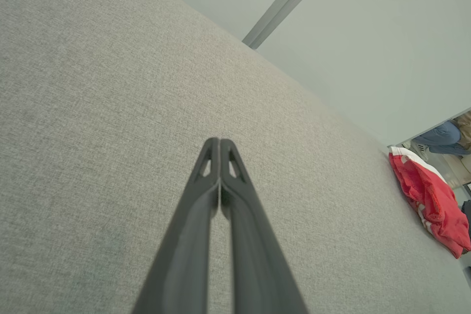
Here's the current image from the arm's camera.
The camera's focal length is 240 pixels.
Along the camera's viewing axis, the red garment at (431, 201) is 42.7 centimeters out.
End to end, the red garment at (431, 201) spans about 23.6 centimeters.
